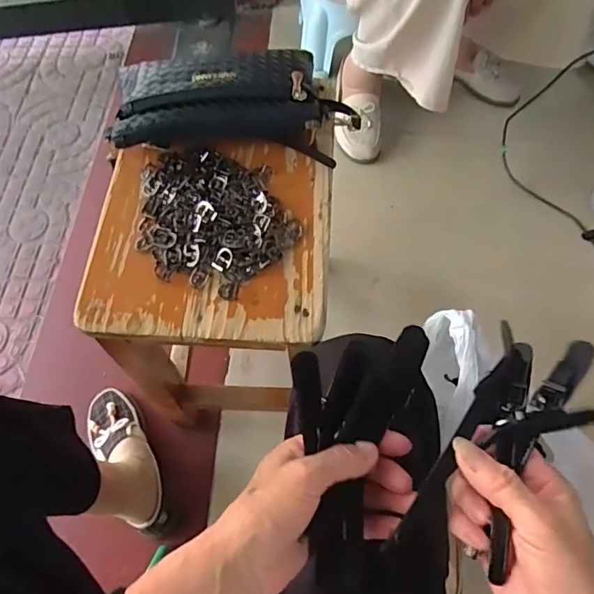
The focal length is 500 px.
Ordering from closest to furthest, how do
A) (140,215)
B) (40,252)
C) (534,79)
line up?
(140,215), (40,252), (534,79)

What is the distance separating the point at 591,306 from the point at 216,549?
0.86 metres

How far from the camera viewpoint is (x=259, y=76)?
1.667 ft

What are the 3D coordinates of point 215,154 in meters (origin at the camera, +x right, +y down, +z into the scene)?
(-0.085, -0.148, 0.522)

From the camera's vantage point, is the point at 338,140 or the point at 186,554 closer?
the point at 186,554

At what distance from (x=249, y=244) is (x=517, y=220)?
2.328 ft

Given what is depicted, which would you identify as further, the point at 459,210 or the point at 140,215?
the point at 459,210

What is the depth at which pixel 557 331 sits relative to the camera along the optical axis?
3.022ft

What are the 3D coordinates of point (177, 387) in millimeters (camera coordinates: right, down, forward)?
(-156, 118, 660)

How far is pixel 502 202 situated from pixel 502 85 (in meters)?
0.28

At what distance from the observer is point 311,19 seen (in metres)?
1.06

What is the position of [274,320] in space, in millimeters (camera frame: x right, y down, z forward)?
(-20, 21, 447)

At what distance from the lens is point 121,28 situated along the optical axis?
129.7 centimetres

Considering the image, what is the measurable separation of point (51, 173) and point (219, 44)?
0.49m

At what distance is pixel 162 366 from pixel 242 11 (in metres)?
0.99

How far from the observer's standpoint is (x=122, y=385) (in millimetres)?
838

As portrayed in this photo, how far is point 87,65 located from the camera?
48.23 inches

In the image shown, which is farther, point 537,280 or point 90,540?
point 537,280

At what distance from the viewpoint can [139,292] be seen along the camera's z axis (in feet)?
1.51

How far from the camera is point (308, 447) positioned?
32.2cm

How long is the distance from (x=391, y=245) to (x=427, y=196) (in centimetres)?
13.7

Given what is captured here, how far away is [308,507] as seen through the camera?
29.4 cm

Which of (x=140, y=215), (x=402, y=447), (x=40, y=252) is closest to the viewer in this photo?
(x=402, y=447)
